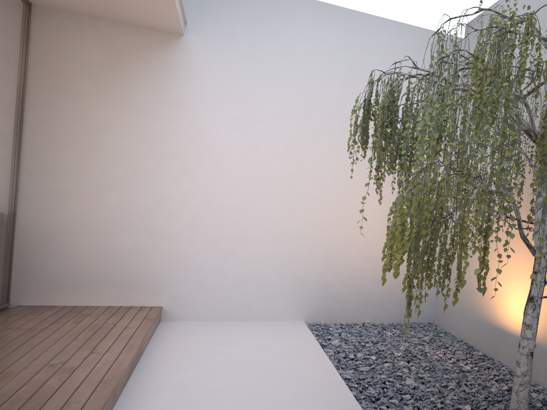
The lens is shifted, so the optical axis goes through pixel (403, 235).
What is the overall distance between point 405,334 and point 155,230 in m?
3.02

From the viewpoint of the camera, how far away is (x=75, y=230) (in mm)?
3845

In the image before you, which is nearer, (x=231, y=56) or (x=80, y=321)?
(x=80, y=321)

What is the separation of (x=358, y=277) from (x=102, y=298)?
2.33 m

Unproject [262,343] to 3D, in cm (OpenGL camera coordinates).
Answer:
(-113, -90, -375)

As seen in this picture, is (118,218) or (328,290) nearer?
(118,218)

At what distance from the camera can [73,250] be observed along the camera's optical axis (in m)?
3.85

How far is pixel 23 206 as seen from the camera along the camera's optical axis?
3.70 m

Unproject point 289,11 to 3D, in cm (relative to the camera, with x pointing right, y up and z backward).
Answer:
(-111, 217, -434)

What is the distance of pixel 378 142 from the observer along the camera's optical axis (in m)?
2.50

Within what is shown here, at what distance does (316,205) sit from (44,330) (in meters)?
2.37

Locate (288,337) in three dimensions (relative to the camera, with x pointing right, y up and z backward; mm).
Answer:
(-976, -905, -3991)

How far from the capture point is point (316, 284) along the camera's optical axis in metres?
4.64

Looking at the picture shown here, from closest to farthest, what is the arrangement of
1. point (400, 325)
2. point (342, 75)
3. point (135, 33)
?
point (135, 33) < point (342, 75) < point (400, 325)

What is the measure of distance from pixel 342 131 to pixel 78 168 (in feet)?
7.63

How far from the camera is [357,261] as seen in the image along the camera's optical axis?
4.78m

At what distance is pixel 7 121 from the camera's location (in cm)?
343

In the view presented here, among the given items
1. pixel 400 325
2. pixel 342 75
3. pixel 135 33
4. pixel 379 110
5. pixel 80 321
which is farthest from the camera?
pixel 400 325

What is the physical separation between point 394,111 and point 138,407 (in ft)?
6.92

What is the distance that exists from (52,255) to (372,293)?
2.90 m

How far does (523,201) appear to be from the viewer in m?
3.79

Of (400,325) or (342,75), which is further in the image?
(400,325)

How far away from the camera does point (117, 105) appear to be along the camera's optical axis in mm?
3886
